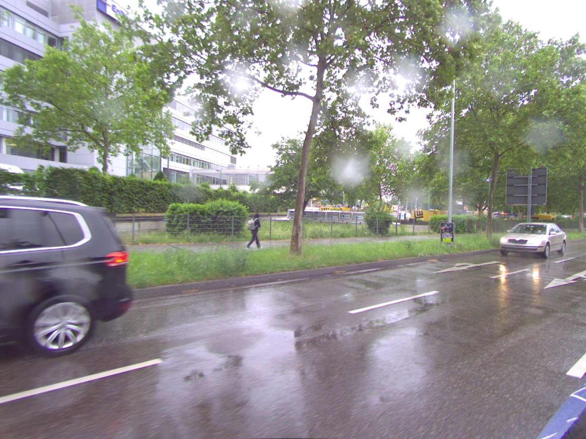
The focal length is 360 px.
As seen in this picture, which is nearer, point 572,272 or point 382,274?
point 382,274

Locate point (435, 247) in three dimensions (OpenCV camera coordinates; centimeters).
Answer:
(607, 115, 1553)

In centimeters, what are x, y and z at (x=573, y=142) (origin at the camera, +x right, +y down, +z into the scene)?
(1629, -432, 2118)

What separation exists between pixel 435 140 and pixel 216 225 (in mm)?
13918

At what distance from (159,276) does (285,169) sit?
2445 cm

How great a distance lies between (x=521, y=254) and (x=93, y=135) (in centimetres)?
3098

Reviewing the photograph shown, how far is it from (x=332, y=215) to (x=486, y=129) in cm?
1788

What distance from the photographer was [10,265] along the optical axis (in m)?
3.60

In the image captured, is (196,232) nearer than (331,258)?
No

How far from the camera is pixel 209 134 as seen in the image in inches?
481

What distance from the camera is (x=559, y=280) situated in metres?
9.08

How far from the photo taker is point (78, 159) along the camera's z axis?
49.8m

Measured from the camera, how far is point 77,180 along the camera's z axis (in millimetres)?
15699

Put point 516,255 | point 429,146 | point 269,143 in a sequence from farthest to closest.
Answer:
1. point 269,143
2. point 429,146
3. point 516,255

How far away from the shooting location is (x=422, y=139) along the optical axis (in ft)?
72.3

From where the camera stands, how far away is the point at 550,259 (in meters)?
14.0

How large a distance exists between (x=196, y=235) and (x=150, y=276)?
1140cm

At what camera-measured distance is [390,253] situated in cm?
1239

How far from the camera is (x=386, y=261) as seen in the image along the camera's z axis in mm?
11734

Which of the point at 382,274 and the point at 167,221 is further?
the point at 167,221

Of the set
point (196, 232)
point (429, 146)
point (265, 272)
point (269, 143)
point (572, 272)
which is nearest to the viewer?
point (265, 272)

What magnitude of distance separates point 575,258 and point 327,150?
425 inches

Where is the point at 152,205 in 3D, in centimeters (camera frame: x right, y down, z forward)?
(-831, -83, 2141)
